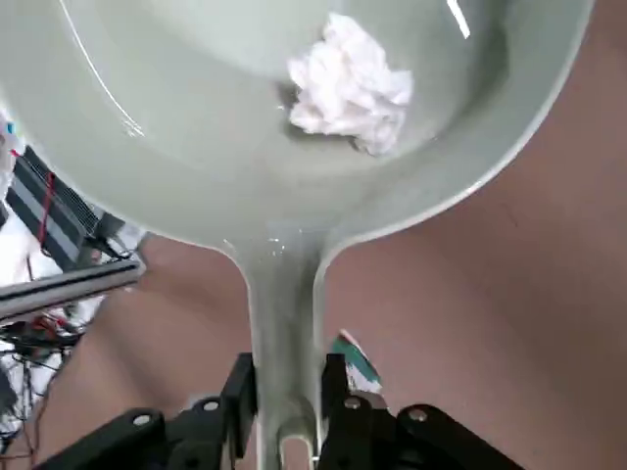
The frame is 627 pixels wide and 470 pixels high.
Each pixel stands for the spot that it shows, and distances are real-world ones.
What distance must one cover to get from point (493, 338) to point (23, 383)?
1.10 metres

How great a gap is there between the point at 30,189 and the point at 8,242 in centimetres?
20.2

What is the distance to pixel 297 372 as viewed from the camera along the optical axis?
0.455 feet

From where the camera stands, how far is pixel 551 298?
408 millimetres

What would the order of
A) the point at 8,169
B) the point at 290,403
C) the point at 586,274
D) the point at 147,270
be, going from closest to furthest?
1. the point at 290,403
2. the point at 586,274
3. the point at 147,270
4. the point at 8,169

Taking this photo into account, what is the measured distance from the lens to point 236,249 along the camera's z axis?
0.14 m

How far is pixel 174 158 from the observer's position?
6.91 inches

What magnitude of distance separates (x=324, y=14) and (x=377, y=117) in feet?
0.17

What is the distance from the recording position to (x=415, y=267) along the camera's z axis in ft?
1.54

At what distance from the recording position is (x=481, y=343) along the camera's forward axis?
1.467ft

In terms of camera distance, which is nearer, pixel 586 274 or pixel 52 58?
pixel 52 58

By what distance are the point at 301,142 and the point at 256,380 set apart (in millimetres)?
110

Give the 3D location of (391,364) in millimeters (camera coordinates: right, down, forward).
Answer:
(102, 170, 503)

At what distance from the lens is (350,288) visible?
0.51m

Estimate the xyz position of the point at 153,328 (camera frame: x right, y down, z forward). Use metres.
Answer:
(-0.303, 0.172, 0.709)

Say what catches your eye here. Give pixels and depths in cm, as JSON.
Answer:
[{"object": "paper", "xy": [348, 86], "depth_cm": 17.4}]

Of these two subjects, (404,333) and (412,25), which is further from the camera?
(404,333)

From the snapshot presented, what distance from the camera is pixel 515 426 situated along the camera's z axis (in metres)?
0.44
